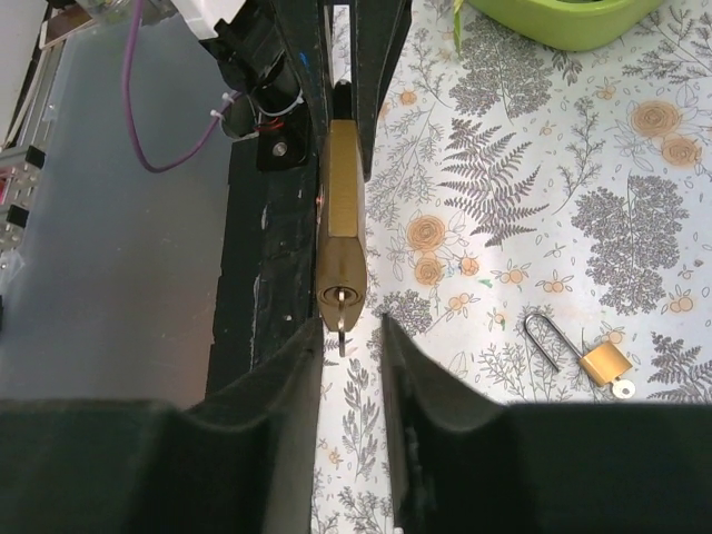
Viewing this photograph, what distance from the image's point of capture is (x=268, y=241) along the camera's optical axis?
509mm

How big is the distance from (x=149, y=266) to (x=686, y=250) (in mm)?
579

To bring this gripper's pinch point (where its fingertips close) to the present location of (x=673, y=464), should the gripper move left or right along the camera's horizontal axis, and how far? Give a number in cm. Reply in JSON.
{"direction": "right", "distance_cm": 2.4}

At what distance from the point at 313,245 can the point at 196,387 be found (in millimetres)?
203

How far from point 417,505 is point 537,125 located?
0.45m

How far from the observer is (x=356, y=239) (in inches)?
5.03

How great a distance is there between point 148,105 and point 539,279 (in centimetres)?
61.8

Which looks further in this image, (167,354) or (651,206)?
(167,354)

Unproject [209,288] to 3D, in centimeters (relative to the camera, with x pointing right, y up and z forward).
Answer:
(-17.4, -2.0, 51.6)

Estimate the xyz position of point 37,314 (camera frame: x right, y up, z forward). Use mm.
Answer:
(-448, -59, 606)

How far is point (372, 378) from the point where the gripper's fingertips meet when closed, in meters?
0.28

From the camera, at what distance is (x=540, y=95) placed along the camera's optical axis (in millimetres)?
452

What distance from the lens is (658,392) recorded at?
0.34 m

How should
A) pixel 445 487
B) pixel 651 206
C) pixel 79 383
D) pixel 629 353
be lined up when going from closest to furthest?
pixel 445 487 < pixel 629 353 < pixel 651 206 < pixel 79 383

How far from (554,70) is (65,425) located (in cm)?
53.0

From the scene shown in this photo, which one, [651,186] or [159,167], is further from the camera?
[159,167]

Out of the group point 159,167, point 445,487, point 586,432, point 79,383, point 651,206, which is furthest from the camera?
point 159,167

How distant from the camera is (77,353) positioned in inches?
21.96

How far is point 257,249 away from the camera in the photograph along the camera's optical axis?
0.51m

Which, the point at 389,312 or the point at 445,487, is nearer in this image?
the point at 445,487

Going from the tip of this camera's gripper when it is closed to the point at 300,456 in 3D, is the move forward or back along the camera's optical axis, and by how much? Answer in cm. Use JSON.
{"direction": "back", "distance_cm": 6.4}

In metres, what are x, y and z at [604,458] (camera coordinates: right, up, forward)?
(0.018, -0.014, 0.032)

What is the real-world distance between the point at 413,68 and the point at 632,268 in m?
0.33

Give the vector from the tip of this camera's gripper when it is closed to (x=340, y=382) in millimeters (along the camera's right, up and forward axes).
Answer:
(-14, -88, 277)

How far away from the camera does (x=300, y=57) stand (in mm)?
148

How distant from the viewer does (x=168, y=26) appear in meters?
0.72

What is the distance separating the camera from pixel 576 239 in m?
0.40
